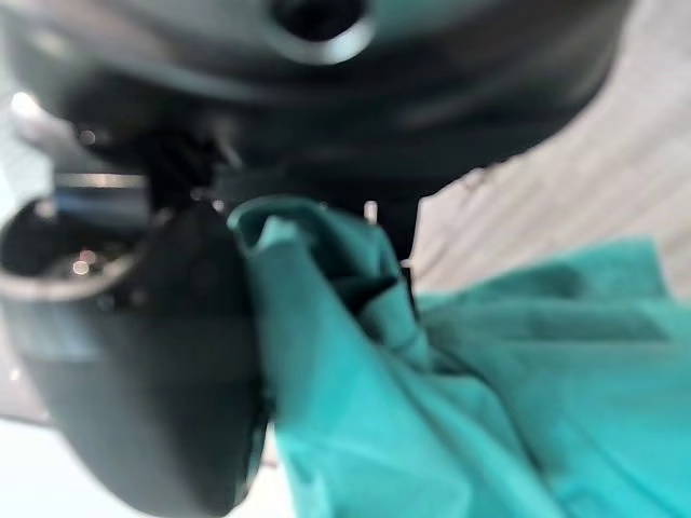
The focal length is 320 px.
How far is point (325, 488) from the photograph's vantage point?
0.269ft

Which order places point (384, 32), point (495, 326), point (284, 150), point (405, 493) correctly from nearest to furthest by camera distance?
point (384, 32) < point (284, 150) < point (405, 493) < point (495, 326)

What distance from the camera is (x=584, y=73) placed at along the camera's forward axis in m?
0.05

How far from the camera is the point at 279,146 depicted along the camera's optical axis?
0.06m

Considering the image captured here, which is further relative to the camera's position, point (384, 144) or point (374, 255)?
point (374, 255)

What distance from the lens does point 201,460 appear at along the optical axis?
6.8 centimetres

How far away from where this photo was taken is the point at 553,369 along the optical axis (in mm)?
110

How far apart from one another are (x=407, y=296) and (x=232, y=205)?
54 millimetres

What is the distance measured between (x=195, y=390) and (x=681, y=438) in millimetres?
124

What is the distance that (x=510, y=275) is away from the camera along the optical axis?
0.459ft

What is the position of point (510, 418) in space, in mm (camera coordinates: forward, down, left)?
(93, 42, -47)

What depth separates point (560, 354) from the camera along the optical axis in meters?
0.11

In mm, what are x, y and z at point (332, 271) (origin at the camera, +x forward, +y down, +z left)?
(85, 0, 3)

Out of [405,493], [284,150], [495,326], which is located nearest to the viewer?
[284,150]

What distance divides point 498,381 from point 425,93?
8.5 cm

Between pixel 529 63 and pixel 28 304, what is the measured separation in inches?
3.22

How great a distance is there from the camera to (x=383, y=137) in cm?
6.1

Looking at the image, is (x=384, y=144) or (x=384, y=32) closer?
(x=384, y=32)

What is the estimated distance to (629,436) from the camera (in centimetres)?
9.1

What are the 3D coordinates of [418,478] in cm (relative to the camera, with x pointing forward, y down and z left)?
(8.2, 5.2, -1.9)

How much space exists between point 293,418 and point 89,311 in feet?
0.16

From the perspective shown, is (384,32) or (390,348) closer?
(384,32)

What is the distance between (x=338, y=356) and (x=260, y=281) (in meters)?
0.03
